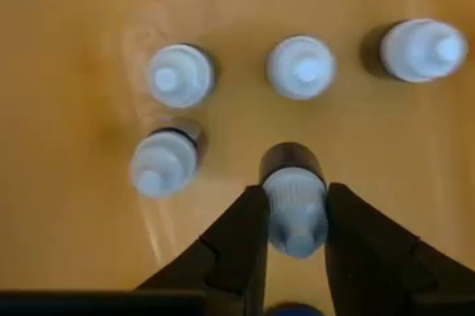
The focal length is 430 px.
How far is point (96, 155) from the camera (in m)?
0.132
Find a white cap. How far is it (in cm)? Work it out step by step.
Pixel: (302, 64)
Edge pixels: (268, 68), (335, 68)
Apparent size = 335 - 268 = 67 px
Physical size ~ 1.9 cm
Distance = focal length * physical size / apparent size = 430 * 1.9 / 67 = 12.2 cm
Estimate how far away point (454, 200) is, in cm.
16.1
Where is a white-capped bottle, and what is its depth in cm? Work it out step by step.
Pixel: (423, 44)
Edge pixels: (424, 19), (424, 82)
Apparent size = 82 - 19 = 63 px
Physical size ~ 1.8 cm
Distance = focal length * physical size / apparent size = 430 * 1.8 / 63 = 12.3 cm
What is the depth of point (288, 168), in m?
0.103
